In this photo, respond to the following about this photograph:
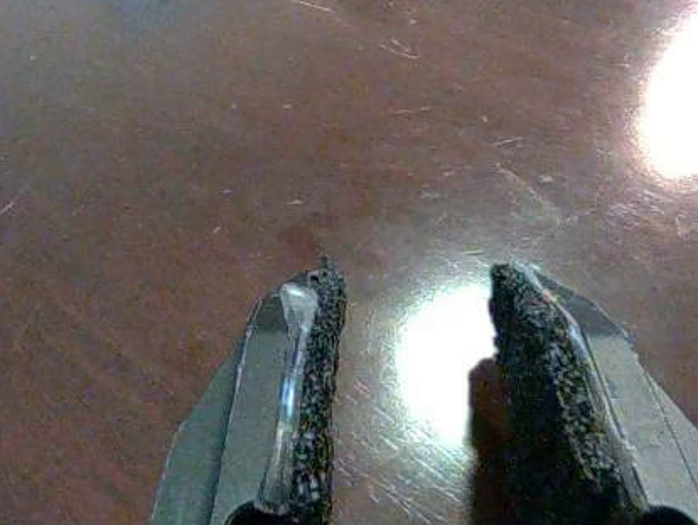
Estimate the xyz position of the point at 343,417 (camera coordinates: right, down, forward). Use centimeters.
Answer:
(-0.1, 2.4, 10.9)

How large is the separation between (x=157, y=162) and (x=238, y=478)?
10.0 cm

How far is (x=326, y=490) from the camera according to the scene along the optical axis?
2.94 inches

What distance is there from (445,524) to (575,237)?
0.062m

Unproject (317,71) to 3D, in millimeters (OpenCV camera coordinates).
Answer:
(-8, -51, 179)

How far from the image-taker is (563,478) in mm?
76

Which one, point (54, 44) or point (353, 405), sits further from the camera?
point (54, 44)

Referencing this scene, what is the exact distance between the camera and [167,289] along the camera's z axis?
0.417 feet

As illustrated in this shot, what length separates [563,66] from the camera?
0.568 feet

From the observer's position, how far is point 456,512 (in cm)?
9.9

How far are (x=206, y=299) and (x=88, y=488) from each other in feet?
0.121

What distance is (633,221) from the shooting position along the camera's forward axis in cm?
13.4

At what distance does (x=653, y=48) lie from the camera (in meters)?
0.177

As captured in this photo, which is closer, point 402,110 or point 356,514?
point 356,514

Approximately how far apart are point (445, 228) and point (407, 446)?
0.158ft

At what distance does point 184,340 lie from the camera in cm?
11.9

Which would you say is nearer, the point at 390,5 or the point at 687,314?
the point at 687,314

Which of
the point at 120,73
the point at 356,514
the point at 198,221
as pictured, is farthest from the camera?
the point at 120,73

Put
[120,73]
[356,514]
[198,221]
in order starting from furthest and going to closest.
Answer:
[120,73] > [198,221] > [356,514]

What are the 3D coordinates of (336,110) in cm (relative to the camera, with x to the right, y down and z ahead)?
(-0.3, -3.8, 16.7)

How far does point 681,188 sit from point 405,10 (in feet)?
0.320

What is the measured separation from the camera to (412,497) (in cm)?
10.0

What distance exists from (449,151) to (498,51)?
0.146 ft
